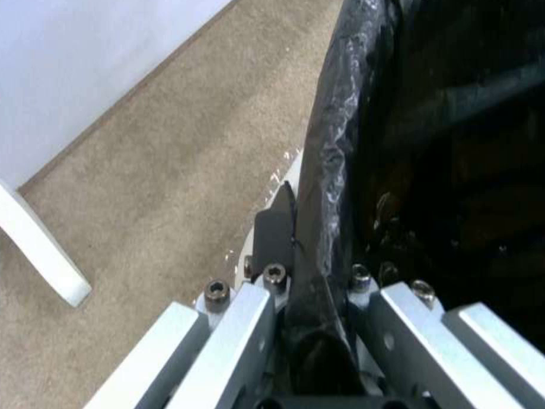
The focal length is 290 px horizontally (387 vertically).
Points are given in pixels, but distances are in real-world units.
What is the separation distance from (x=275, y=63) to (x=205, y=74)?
0.13 meters

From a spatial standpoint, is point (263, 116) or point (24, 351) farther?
point (263, 116)

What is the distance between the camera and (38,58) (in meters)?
0.30

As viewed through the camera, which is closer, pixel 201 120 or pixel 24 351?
pixel 24 351

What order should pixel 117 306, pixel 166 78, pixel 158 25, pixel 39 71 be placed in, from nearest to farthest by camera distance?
pixel 39 71 → pixel 117 306 → pixel 158 25 → pixel 166 78

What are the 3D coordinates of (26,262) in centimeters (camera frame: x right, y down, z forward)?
(-30.0, 5.3, 34.8)

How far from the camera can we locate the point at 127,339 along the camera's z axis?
0.34 metres

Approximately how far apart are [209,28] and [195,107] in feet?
0.43

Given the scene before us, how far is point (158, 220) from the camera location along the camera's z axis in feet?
1.30

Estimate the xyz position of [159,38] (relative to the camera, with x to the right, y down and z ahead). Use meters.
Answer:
(-0.167, -0.184, 0.426)

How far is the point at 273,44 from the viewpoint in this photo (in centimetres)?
53.9

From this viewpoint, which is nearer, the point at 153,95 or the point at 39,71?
the point at 39,71

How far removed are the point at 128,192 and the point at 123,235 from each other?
4.8 cm

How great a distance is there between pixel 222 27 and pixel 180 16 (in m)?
0.10

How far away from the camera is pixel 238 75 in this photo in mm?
502

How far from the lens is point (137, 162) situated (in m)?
0.42

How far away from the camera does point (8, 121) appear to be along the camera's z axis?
303mm

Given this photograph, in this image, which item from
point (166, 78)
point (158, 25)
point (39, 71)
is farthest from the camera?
point (166, 78)

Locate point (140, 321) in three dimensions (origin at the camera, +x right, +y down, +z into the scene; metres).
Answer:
(-0.161, 0.107, 0.350)

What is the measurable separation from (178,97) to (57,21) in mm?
184

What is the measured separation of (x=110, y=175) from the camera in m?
0.40

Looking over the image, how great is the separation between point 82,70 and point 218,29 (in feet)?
0.82

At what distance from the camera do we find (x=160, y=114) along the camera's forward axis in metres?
0.45
